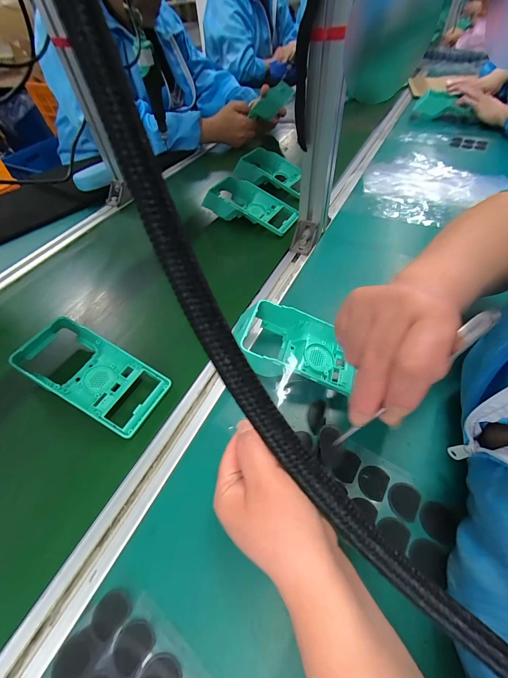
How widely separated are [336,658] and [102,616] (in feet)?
0.61

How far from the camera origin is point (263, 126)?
83.2cm

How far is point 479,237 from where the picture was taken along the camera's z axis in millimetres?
278

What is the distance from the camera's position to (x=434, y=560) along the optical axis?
0.773 feet

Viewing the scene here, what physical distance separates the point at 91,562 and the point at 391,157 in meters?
0.94

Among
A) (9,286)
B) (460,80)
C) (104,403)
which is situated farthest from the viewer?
(460,80)

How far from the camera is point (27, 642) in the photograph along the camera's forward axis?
8.73 inches

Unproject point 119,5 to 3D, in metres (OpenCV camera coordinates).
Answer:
(-0.339, -0.842, 0.732)

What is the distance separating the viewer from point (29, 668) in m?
0.21

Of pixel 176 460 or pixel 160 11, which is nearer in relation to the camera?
pixel 176 460

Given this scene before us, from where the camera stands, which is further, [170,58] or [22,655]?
[170,58]

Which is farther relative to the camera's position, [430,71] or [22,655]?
[430,71]

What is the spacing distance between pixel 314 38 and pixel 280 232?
0.850ft

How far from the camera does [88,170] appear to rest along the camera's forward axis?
0.67 meters

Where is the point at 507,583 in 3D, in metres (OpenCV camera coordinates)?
(0.139, 0.134, 0.159)

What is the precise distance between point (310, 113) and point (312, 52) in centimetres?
5.8

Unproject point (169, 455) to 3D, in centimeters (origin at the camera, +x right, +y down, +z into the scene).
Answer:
(-8.8, 12.2, 30.2)

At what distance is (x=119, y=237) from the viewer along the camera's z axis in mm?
643

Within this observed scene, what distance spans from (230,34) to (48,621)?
1841 mm

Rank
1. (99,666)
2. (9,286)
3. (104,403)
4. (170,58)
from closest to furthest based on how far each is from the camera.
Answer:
(99,666) < (104,403) < (9,286) < (170,58)

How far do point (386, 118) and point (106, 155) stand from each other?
80.3 centimetres

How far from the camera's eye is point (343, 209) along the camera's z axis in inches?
22.73

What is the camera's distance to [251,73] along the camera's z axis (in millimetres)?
1294
